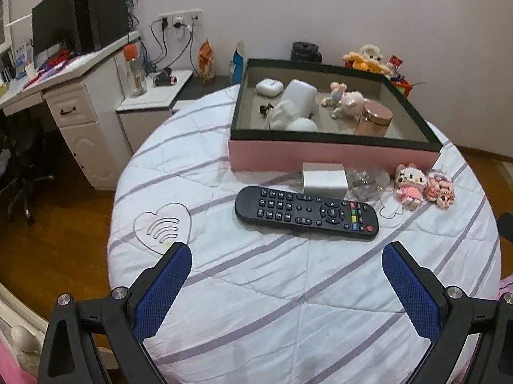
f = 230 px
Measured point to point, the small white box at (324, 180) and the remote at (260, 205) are 0.076 m apart.
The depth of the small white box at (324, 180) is 0.249 m.
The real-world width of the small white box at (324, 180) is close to 0.048 m.
